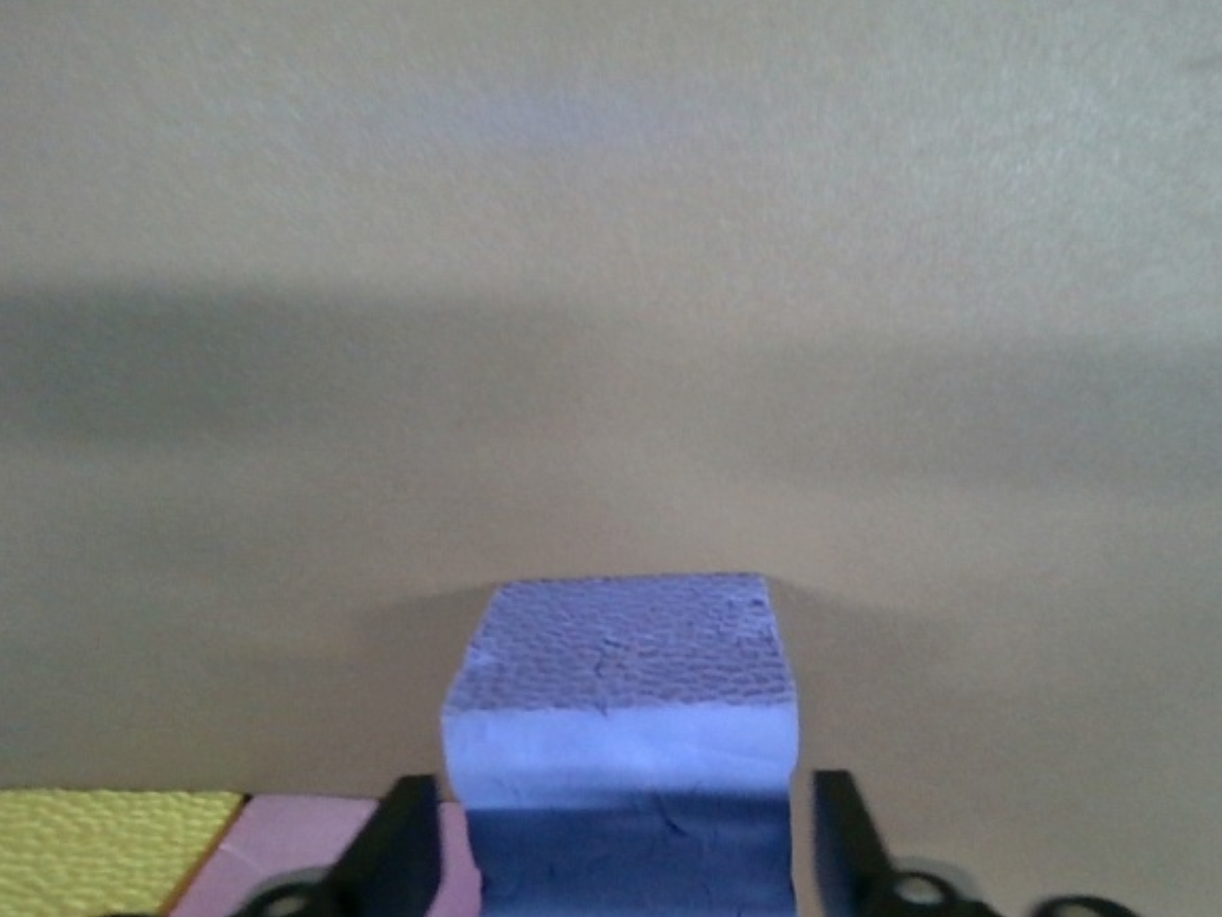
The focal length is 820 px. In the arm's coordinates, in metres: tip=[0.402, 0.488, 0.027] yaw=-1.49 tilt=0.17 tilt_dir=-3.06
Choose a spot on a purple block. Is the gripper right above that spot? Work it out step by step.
Purple block: pixel (621, 805)
Where the gripper would land: (628, 797)
Offset right in the picture ≈ 0.000 m
Offset up in the picture ≈ 0.018 m
Picture right, in the arm's axes = (cos(yaw), sin(yaw)) = (cos(-1.49), sin(-1.49)) = (0.081, -0.997)
Picture up, in the arm's axes = (-sin(yaw), cos(yaw)) = (0.997, 0.081)
Move = offset right × picture right + offset up × picture up = 0.000 × (0.081, -0.997) + 0.018 × (0.997, 0.081) = (0.018, 0.001) m
Goal = tip + move = (0.402, 0.488) + (0.018, 0.001) = (0.420, 0.489) m
Length of the move = √(0.018² + 0.001²) = 0.018 m
Lined up (within 0.02 m)? 0.018 < 0.02, so yes
